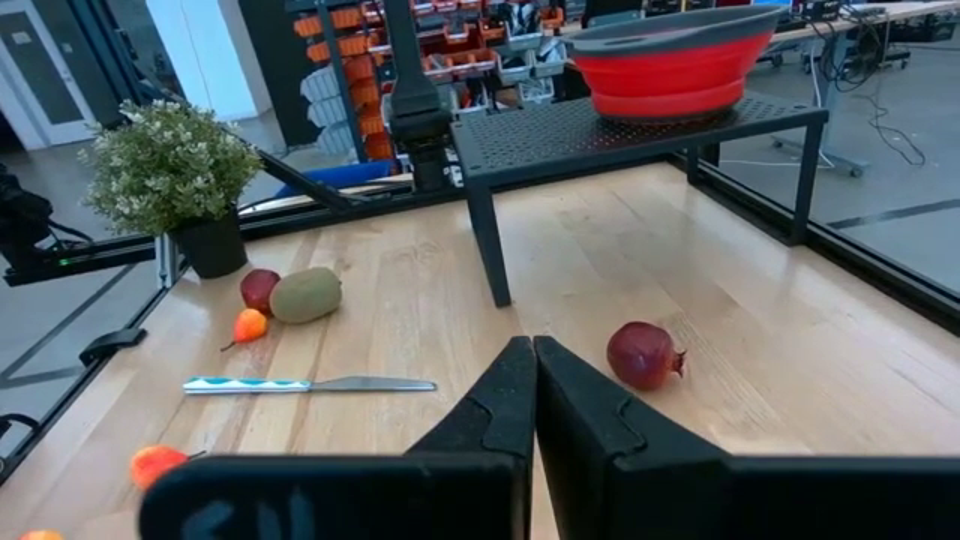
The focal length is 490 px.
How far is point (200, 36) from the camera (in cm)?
462.8
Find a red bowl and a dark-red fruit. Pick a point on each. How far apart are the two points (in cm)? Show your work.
Red bowl: pixel (665, 65), depth ≈ 39.4 cm
Dark-red fruit: pixel (645, 359), depth ≈ 33.4 cm
Gap across the image ≈ 23.3 cm
Depth gap = 39.4 - 33.4 = 6.0 cm
Total distance = √(gap across the image² + depth gap²) = √(23.3² + 6.0²) = 24.1 cm
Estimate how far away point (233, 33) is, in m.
4.684
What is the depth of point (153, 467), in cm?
33.3
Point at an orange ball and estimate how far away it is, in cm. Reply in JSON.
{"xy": [158, 458], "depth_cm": 33.7}
